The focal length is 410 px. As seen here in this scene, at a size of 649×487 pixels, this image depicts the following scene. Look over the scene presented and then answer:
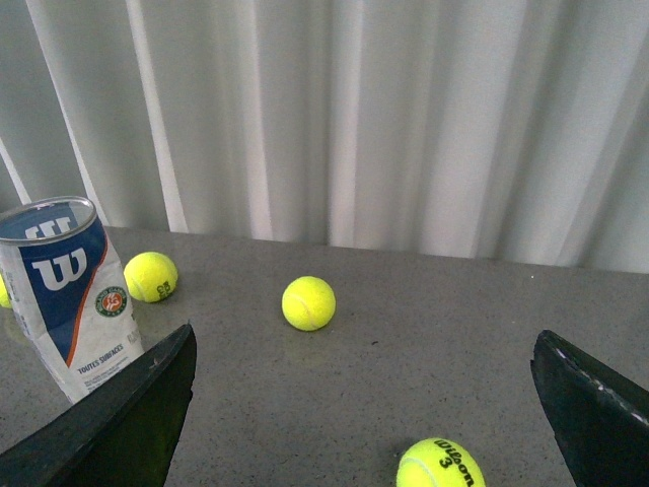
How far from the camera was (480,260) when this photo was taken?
69.3 centimetres

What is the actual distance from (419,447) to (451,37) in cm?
50.1

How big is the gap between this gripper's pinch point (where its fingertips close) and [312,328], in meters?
0.418

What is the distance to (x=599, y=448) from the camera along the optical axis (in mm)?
78

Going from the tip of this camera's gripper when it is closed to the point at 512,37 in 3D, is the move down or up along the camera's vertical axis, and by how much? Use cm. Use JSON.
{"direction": "up", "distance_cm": 29.1}

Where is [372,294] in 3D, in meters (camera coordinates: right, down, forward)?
(0.071, 0.068, 0.599)

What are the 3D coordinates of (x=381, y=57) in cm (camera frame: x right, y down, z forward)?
(7.8, -26.1, 54.9)

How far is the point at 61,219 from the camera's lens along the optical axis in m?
0.303

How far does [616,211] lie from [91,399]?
30.52 inches

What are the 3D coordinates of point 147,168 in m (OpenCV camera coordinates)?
(-0.317, -0.142, 0.718)

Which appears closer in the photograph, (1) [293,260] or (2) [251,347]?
(2) [251,347]

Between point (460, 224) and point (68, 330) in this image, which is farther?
point (460, 224)

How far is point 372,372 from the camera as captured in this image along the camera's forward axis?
18.33 inches

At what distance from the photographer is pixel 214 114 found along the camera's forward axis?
659 mm

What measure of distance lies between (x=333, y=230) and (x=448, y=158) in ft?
0.749

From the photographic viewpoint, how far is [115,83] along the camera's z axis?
0.640 meters

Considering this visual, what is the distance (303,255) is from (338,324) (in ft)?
0.618

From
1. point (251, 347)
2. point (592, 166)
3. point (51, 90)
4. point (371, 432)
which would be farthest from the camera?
point (51, 90)

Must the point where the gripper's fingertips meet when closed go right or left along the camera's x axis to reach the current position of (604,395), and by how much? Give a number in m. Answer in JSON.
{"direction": "right", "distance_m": 0.046}

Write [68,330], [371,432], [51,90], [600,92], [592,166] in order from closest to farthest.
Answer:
[68,330] → [371,432] → [600,92] → [592,166] → [51,90]

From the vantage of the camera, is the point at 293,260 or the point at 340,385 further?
the point at 293,260

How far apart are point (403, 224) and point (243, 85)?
34.6 cm

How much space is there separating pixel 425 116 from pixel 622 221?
36.7 cm

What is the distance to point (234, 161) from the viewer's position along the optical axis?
0.699 m

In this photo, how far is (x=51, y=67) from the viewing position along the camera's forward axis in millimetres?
595

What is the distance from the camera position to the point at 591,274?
2.172 feet

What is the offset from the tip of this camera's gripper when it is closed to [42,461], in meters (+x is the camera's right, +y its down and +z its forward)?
(-0.049, 0.009, -0.042)
